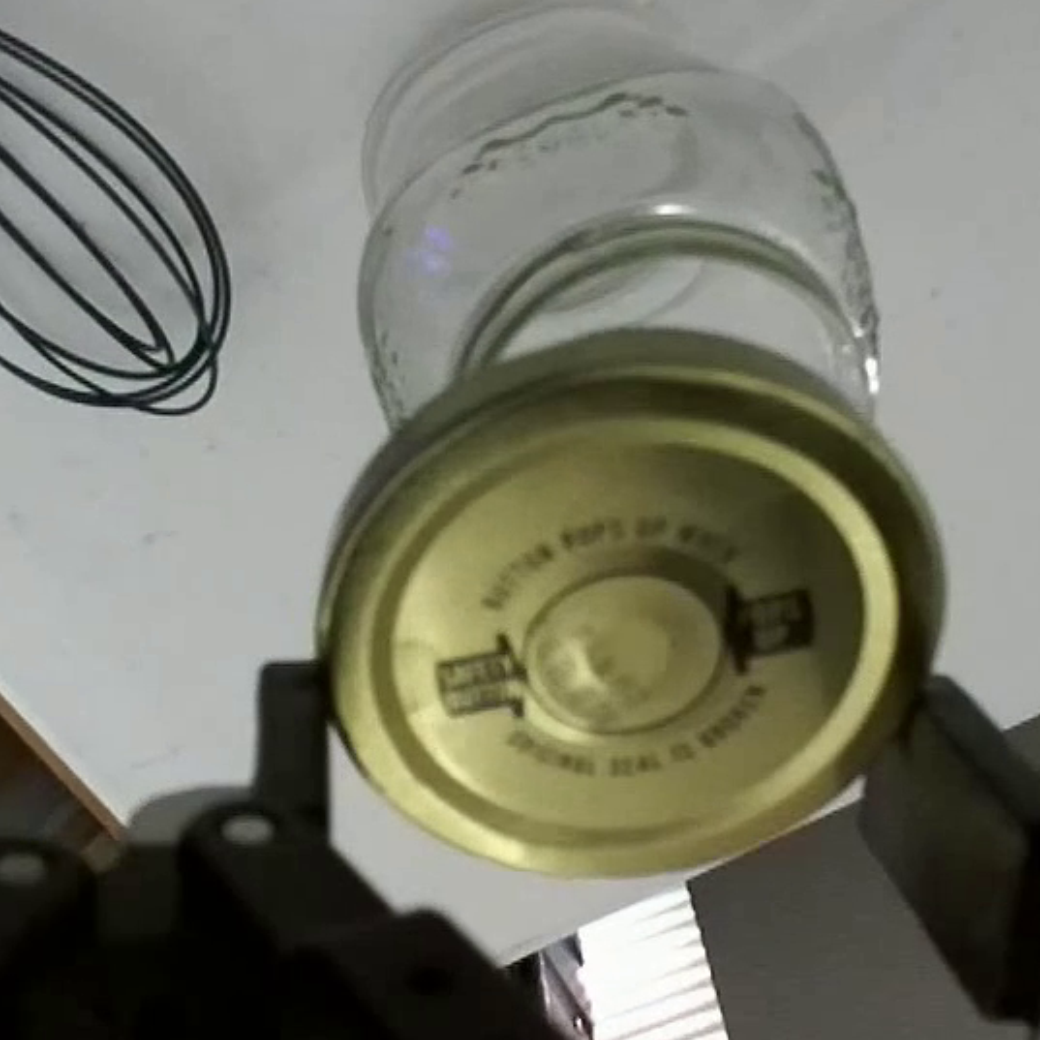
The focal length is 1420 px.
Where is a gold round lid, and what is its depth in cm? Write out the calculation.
Position in the image: (636, 583)
Opposite edges: (322, 602), (940, 602)
Span in the image = 940 - 322 = 618 px
Real span ≈ 6.5 cm
Depth = focal length · real span / span in the image = 1420 · 6.5 / 618 = 14.9 cm
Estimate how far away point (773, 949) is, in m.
0.916
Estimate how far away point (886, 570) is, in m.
0.147
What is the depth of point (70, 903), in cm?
11.0
